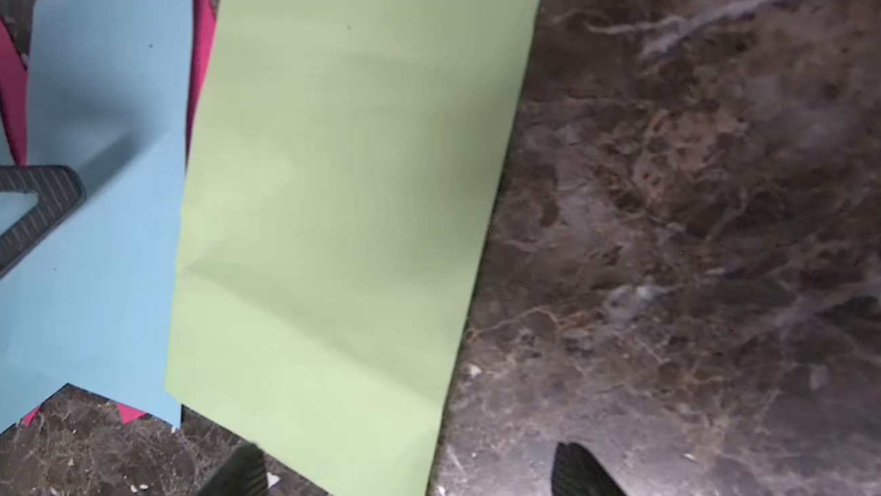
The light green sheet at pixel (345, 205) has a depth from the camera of 18.3 centimetres.
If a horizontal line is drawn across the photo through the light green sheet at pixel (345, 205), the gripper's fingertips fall below it.
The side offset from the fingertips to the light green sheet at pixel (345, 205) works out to 2.5 centimetres left.
